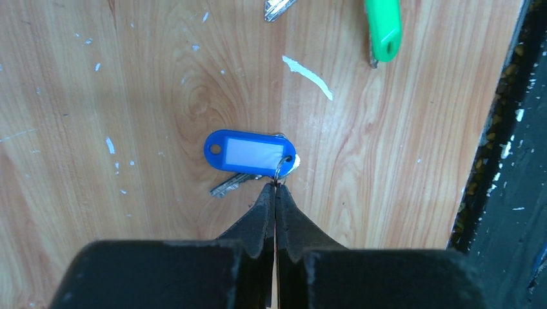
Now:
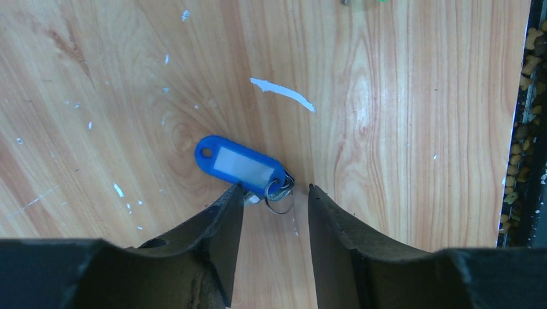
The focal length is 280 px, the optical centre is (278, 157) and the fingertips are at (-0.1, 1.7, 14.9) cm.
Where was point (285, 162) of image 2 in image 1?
[295, 143]
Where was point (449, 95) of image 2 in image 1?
[440, 109]
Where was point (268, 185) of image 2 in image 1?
[278, 163]
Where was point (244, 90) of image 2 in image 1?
[274, 66]
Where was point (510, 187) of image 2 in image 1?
[462, 198]
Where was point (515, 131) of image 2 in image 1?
[478, 149]
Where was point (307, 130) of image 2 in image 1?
[321, 116]
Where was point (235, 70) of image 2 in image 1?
[271, 45]
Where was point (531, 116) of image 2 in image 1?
[485, 141]
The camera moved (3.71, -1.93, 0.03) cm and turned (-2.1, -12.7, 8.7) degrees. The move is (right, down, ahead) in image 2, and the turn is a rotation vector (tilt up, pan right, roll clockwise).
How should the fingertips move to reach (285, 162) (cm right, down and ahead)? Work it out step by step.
Same point in image 1: (295, 143)
Lens distortion: small
Without the rotation = (295, 143) rotated by (2.1, 12.7, -8.7) degrees = (356, 125)
Parallax in x = 356 - 285 = 71 px
Pixels from centre = 356 - 278 = 78 px
Depth = (focal length · move right - pixels from centre · move ahead) / parallax = (280 · 3.71 - 78 · 0.03) / 71 = (1038.8 - 2.34) / 71 = 1036.46 / 71 = 14.6 cm
Right of the camera = (x - centre x) · depth / focal length = (285 - 278) · 14.6 / 280 = 0.4 cm
Down from the camera = (y - centre y) · depth / focal length = (162 - 157) · 14.6 / 280 = 0.3 cm
From the fingertips = (right, down, depth) - fingertips = (0.4, 0.3, 14.6) - (-0.1, 1.7, 14.9) = (0.5, -1.4, -0.3) cm
Between the fingers? maybe
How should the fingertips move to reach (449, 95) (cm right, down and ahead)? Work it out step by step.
Same point in image 1: (440, 109)
Lens distortion: small
Without the rotation = (440, 109) rotated by (2.1, 12.7, -8.7) degrees = (526, 55)
Parallax in x = 526 - 449 = 77 px
Pixels from centre = 526 - 278 = 248 px
Depth = (focal length · move right - pixels from centre · move ahead) / parallax = (280 · 3.71 - 248 · 0.03) / 77 = (1038.8 - 7.44) / 77 = 1031.36 / 77 = 13.4 cm
Right of the camera = (x - centre x) · depth / focal length = (449 - 278) · 13.4 / 280 = 8.2 cm
Down from the camera = (y - centre y) · depth / focal length = (95 - 157) · 13.4 / 280 = -3.0 cm
From the fingertips = (right, down, depth) - fingertips = (8.2, -3.0, 13.4) - (-0.1, 1.7, 14.9) = (8.3, -4.7, -1.5) cm
Between the fingers? no
